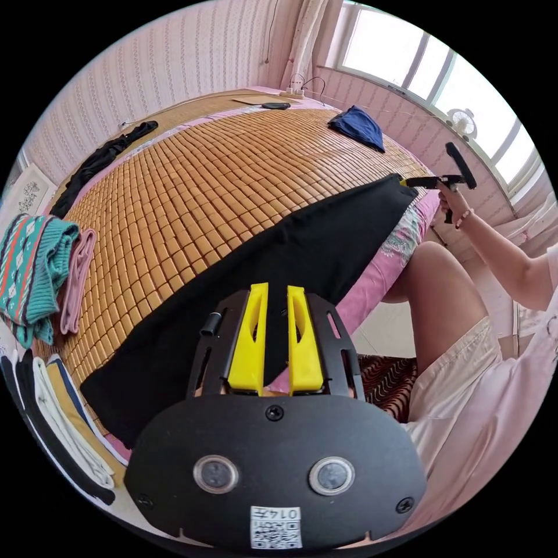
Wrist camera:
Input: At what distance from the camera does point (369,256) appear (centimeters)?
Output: 30.6 centimeters.
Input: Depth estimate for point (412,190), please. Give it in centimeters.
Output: 42.8 centimeters.
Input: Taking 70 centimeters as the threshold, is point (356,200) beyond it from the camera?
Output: No.
